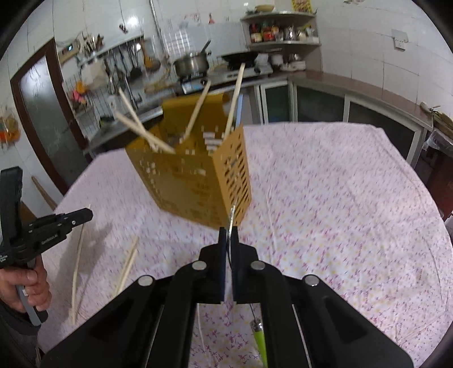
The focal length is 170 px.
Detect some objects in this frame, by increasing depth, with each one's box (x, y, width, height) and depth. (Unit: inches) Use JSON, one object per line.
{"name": "yellow perforated basket", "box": [126, 94, 125, 135], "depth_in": 6.8}
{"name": "wooden chopstick", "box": [224, 63, 21, 77], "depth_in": 7.2}
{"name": "wooden chopstick", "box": [180, 80, 31, 63], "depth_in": 7.9}
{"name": "metal cooking pot", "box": [174, 40, 37, 38], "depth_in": 38.1}
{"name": "black ladle", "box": [126, 43, 17, 40], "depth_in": 39.5}
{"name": "gas stove", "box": [180, 64, 93, 31], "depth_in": 39.5}
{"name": "black wok", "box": [221, 52, 37, 18], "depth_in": 43.3}

